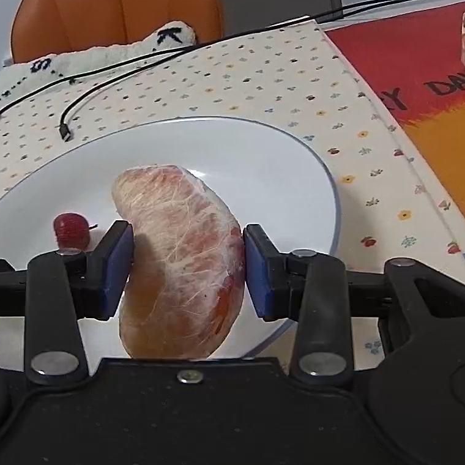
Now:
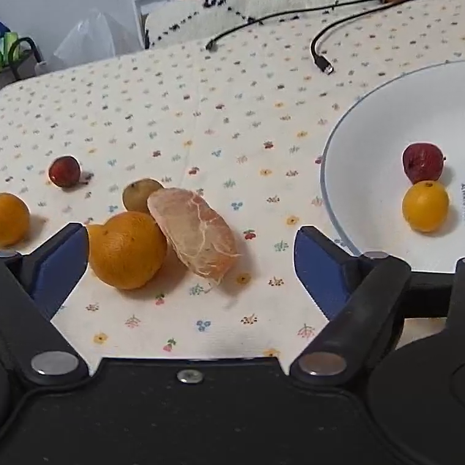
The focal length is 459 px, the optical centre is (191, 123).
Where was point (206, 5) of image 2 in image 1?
[33, 69]
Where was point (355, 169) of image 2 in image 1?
[5, 239]
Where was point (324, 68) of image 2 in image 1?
[64, 135]
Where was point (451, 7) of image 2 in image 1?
[218, 56]
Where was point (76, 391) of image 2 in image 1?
on the gripper
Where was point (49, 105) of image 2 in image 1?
out of view
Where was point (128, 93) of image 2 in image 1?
out of view
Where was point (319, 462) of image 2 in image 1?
on the gripper
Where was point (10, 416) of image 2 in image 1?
on the gripper
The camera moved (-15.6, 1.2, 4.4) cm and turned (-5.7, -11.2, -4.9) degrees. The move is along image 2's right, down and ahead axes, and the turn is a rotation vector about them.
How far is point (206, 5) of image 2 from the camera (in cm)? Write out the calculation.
Same point in image 1: (33, 69)
Lens distortion: too large to triangulate
Estimated depth ≈ 85.7 cm
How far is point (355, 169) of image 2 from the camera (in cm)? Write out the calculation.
Same point in image 1: (5, 239)
Lens distortion: too large to triangulate
Estimated depth ≈ 23.9 cm
